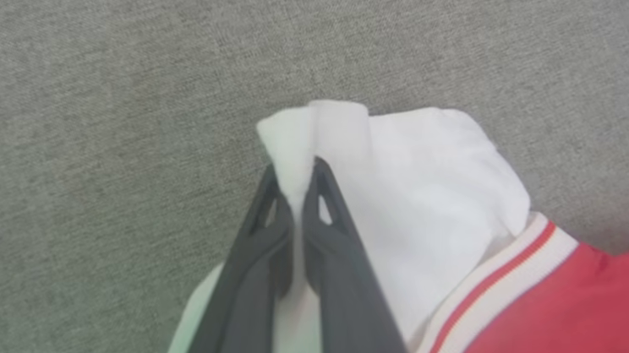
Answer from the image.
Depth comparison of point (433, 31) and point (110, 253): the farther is point (433, 31).
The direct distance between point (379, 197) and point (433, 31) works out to 7.3 cm.
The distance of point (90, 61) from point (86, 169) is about 3.7 cm.
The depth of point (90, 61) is 13.9 cm.
